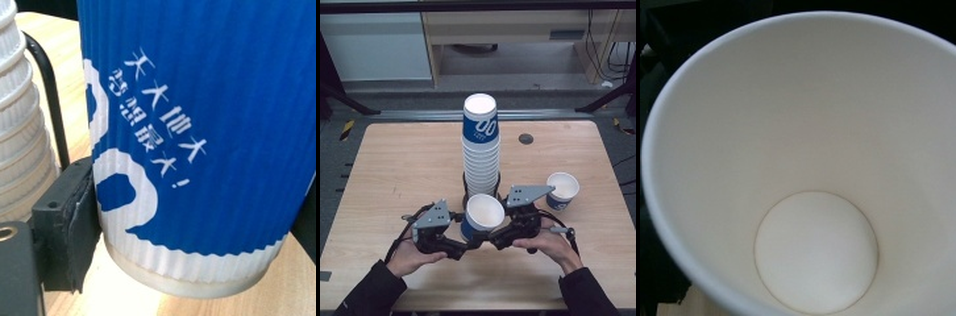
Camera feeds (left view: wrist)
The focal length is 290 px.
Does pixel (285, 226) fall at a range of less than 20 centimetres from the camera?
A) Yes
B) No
A)
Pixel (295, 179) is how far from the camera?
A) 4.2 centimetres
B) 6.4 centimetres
B)
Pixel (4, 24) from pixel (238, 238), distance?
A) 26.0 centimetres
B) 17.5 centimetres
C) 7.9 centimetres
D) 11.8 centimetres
D)
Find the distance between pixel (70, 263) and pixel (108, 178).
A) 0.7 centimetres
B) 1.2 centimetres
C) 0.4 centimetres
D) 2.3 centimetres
D)
